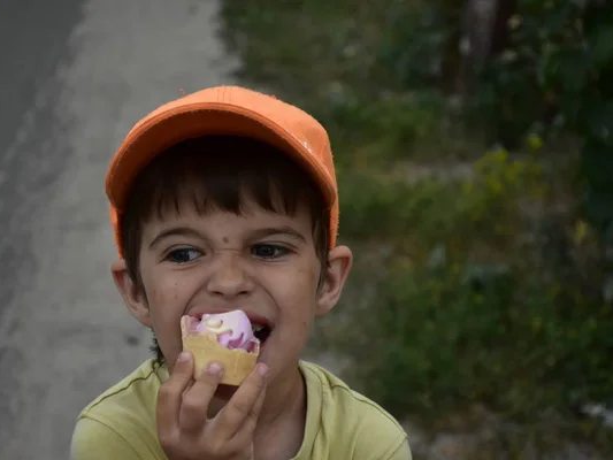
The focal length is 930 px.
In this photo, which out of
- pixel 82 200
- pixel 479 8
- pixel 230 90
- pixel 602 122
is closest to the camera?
pixel 230 90

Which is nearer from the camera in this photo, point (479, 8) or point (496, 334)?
point (496, 334)

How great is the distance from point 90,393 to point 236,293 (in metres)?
1.69

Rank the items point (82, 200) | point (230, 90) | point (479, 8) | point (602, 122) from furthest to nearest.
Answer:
point (479, 8) > point (82, 200) > point (602, 122) > point (230, 90)

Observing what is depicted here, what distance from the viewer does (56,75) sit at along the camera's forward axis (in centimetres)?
544

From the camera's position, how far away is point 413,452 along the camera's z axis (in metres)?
3.06

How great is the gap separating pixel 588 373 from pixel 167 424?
212 cm

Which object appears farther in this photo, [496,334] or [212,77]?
[212,77]

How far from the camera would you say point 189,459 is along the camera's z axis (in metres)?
1.61

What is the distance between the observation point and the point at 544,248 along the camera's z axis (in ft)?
12.6

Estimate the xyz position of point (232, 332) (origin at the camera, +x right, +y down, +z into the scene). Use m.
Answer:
(-0.13, 0.18, 1.63)

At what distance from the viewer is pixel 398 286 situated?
12.6 feet

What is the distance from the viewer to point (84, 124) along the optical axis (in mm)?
4985

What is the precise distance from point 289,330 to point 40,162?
311cm

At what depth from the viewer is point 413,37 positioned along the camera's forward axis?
5.71 m

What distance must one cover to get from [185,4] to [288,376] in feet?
17.9

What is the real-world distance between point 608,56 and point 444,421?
4.44ft

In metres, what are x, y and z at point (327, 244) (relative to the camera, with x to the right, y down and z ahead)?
(0.04, 0.03, 1.98)

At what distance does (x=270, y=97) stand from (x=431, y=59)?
3.91 metres

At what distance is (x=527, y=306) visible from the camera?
3.63 metres

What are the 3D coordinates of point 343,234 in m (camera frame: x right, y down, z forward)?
(0.17, 0.02, 4.25)

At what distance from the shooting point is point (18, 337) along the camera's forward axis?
3416 mm

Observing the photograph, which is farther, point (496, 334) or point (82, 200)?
point (82, 200)
